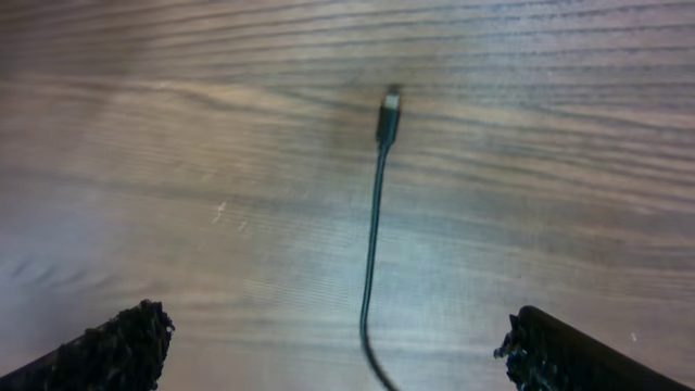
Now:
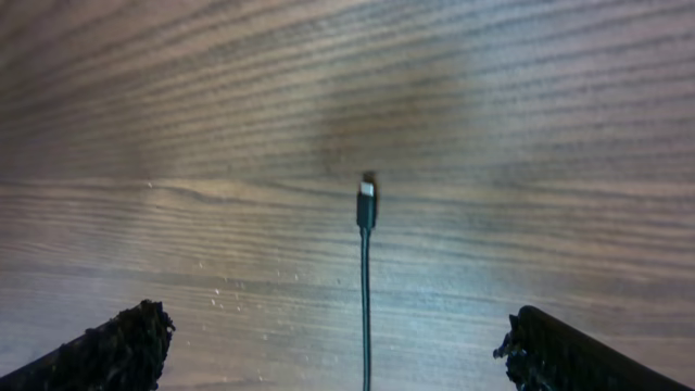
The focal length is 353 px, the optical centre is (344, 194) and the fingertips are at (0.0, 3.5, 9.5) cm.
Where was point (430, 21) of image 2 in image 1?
out of view
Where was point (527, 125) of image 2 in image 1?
[561, 44]
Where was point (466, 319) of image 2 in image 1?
[472, 246]
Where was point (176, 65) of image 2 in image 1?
out of view
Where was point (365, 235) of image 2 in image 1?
[383, 152]
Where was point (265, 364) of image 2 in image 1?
[262, 286]
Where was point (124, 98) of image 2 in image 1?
out of view
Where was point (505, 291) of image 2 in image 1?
[514, 218]
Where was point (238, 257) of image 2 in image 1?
[246, 172]
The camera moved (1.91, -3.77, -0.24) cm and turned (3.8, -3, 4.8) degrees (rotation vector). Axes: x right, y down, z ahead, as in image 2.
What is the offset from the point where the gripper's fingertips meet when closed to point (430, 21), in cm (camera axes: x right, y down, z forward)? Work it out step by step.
Same point in image 1: out of view, so can't triangulate
Depth by eye ≈ 17.0 cm
Right of the camera = (x − centre x) × depth ÷ focal length = (430 − 344) × 17.0 ÷ 353 = 4.1 cm
Down from the camera = (y − centre y) × depth ÷ focal length = (21 − 194) × 17.0 ÷ 353 = -8.3 cm
Offset = (right, down, depth) − fingertips = (4.1, -8.3, 17.0) − (0.0, 3.5, 9.5) = (4.1, -11.8, 7.5) cm
Between the fingers? no
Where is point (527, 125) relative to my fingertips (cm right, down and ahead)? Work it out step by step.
Same point in image 1: (561, 44)
Lens distortion: small
Without the rotation = (561, 44) rotated by (-3.8, 3, -4.8) degrees = (568, 48)
Disparity in y = 48 − 125 = -77 px
Pixels from centre = 48 − 194 = -146 px
Depth = (focal length × move down − pixels from centre × move ahead) ÷ disparity = (353 × (-3.77) − (-146) × (-0.24)) ÷ (-77) = (-1330.81 − 35.04) ÷ (-77) = -1365.85 ÷ (-77) = 17.7 cm
Right of the camera = (x − centre x) × depth ÷ focal length = (527 − 344) × 17.7 ÷ 353 = 9.2 cm
Down from the camera = (y − centre y) × depth ÷ focal length = (125 − 194) × 17.7 ÷ 353 = -3.5 cm
Offset = (right, down, depth) − fingertips = (9.2, -3.5, 17.7) − (0.0, 3.5, 9.5) = (9.2, -7.0, 8.2) cm
Between the fingers? no
